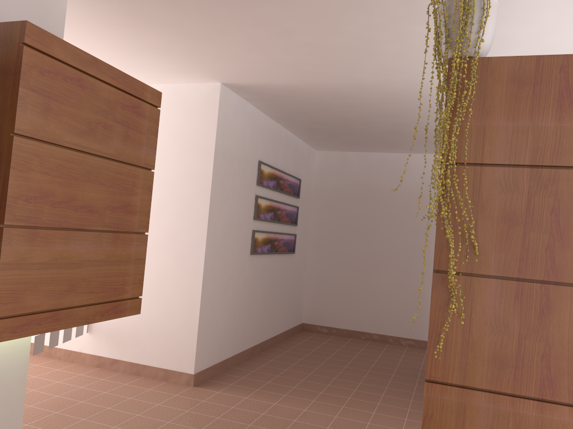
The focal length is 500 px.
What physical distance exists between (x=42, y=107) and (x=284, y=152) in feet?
12.7

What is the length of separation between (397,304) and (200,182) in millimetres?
3484

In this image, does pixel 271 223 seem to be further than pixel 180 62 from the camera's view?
Yes

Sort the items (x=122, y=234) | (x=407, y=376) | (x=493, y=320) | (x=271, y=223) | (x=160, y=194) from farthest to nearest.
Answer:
(x=271, y=223) > (x=407, y=376) > (x=160, y=194) > (x=122, y=234) > (x=493, y=320)

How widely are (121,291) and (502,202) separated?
1796mm

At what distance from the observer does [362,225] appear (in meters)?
6.67

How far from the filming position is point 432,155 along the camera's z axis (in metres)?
6.43

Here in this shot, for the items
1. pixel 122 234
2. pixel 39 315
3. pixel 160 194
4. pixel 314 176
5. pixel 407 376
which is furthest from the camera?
pixel 314 176

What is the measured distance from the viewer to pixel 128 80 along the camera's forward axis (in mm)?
2420

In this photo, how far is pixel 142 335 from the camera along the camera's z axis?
13.8ft

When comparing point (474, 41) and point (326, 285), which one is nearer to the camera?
point (474, 41)

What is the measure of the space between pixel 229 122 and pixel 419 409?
284 cm

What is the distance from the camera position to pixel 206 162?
410cm

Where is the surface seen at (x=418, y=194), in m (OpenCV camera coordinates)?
(1.72, -0.27, 6.46)

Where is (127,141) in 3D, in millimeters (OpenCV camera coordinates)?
(-783, -362, 2442)

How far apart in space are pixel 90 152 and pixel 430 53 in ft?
6.96

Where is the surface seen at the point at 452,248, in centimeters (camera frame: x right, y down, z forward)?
(61, 13, 181)

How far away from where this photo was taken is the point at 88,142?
2.19 m

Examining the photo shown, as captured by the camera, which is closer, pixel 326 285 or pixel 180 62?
pixel 180 62

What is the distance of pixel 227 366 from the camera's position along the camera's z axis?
15.1 feet

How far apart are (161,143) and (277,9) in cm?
195

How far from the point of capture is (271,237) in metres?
5.46

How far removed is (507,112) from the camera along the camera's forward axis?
1.78 m
